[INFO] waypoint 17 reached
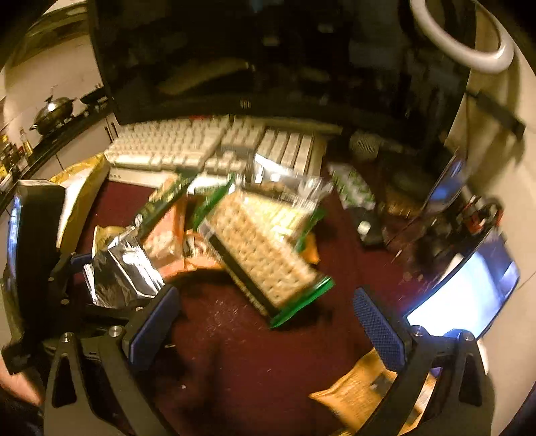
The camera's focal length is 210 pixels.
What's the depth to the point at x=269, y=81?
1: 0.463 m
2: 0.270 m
2: 0.270 m
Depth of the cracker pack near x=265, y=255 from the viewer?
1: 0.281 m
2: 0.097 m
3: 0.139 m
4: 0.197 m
3: 0.139 m
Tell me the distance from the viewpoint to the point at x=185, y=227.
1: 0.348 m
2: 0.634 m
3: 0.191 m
3: 0.191 m
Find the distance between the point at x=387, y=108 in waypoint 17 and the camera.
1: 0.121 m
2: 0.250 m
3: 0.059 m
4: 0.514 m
2: 0.250 m
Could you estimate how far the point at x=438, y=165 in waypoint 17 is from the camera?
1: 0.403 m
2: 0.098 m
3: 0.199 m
3: 0.199 m
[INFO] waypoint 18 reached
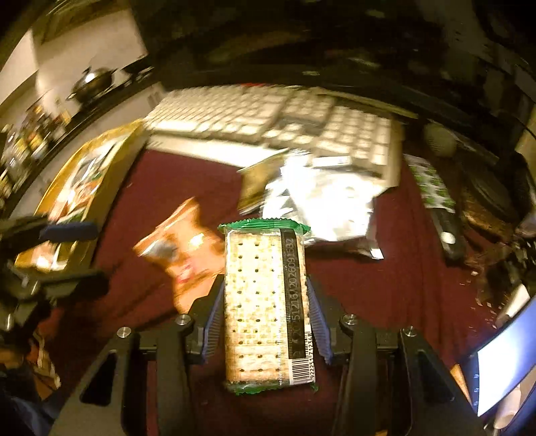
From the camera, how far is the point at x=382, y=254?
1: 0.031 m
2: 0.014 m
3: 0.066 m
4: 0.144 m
4: 0.144 m
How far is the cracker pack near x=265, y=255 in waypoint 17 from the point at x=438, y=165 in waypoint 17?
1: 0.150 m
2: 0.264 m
2: 0.264 m
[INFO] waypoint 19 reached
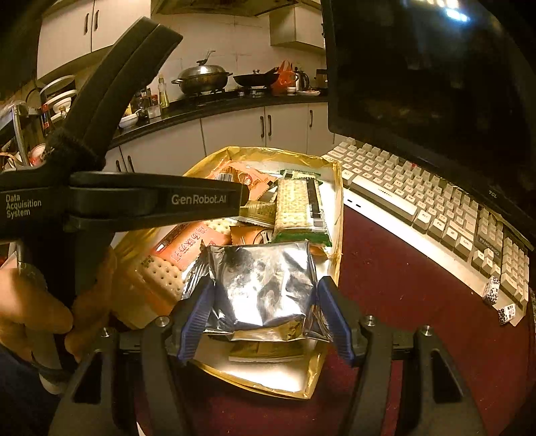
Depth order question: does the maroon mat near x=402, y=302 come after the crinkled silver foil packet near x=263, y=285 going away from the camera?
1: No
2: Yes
2: Yes
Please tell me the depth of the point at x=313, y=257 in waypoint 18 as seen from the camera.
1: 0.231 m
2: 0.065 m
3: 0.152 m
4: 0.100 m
3: 0.152 m
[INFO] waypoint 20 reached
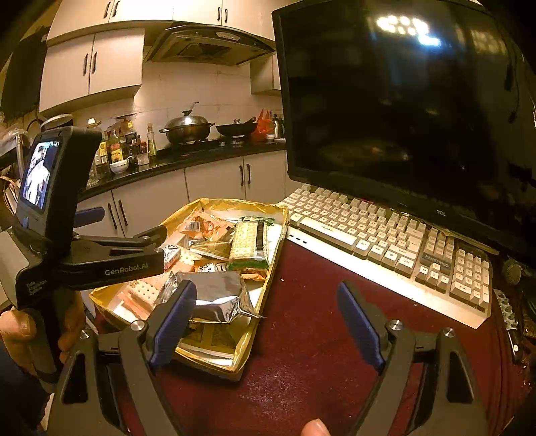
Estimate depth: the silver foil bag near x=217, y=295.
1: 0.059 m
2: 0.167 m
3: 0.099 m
2: 0.167 m
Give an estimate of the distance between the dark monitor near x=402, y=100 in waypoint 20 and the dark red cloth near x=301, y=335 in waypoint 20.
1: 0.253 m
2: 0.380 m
2: 0.380 m
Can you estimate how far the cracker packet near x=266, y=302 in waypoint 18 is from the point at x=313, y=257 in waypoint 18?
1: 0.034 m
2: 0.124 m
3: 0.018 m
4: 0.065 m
4: 0.065 m
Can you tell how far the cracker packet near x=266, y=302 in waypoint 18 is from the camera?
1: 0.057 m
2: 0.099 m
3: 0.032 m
2: 0.099 m
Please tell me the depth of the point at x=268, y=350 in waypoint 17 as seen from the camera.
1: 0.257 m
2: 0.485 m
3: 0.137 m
3: 0.137 m
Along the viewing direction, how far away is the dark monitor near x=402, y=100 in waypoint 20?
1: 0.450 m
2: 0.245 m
2: 0.245 m
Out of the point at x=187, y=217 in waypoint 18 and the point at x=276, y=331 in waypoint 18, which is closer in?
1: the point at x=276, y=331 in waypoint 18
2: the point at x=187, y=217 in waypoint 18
1: the point at x=276, y=331 in waypoint 18
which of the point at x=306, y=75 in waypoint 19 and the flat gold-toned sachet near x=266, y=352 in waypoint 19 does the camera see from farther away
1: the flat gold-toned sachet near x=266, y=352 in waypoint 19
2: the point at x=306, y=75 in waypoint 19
2: the point at x=306, y=75 in waypoint 19
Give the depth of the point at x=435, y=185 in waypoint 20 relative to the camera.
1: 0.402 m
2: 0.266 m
2: 0.266 m
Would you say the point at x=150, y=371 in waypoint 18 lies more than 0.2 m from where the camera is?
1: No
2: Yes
1: No
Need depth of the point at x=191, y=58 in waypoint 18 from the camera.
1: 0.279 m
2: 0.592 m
1: 0.279 m
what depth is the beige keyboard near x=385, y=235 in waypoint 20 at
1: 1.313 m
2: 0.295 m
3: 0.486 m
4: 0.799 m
2: 0.295 m
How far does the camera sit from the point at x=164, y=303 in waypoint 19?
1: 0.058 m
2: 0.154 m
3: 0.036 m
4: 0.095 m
2: 0.154 m
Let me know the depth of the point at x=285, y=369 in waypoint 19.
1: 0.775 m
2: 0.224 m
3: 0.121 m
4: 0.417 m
3: 0.121 m
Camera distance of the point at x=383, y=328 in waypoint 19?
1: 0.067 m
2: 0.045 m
1: 0.067 m
